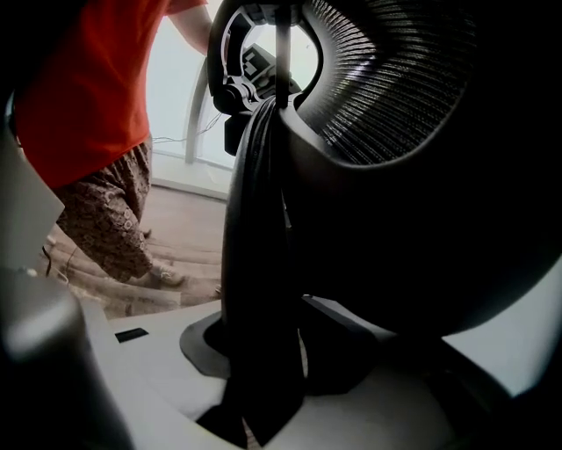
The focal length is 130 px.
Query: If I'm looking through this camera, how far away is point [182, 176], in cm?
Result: From where the picture was taken, point [182, 176] is about 93.8 centimetres away.
